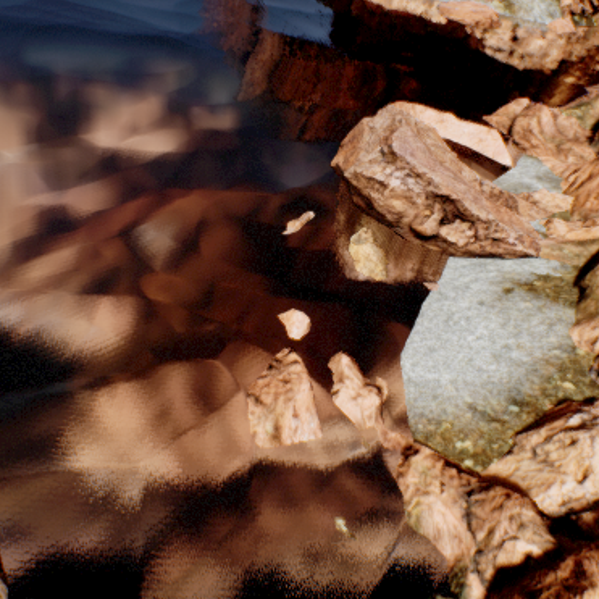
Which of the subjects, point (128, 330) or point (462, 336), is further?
point (462, 336)

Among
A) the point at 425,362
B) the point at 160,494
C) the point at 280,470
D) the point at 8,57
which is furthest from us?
the point at 8,57

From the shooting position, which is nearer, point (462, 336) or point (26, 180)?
point (462, 336)

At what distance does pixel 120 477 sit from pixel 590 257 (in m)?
10.7

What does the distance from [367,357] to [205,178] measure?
6.13 metres

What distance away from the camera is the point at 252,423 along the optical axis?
851cm

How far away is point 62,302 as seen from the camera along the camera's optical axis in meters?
9.38

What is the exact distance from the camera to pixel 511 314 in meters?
10.8

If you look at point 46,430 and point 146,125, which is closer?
point 46,430

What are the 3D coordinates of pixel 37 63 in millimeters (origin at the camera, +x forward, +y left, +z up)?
(14952, 7720, 7020)

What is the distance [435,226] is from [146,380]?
275 inches

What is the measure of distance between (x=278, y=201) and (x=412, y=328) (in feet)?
15.2

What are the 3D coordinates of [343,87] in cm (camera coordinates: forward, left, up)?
(1840, -164, 798)

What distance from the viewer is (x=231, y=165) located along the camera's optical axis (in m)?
13.3

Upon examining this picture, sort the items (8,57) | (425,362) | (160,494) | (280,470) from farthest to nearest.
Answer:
1. (8,57)
2. (425,362)
3. (280,470)
4. (160,494)

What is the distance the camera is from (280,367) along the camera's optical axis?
29.8 ft

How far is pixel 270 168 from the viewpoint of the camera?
1359cm

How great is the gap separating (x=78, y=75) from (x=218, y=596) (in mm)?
14160

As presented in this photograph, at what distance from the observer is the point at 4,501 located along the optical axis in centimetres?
720

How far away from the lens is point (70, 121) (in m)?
13.2

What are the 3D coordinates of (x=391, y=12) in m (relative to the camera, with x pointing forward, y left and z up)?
(27.53, -5.32, 16.66)

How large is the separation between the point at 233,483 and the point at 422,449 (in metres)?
3.03

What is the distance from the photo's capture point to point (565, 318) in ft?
34.8
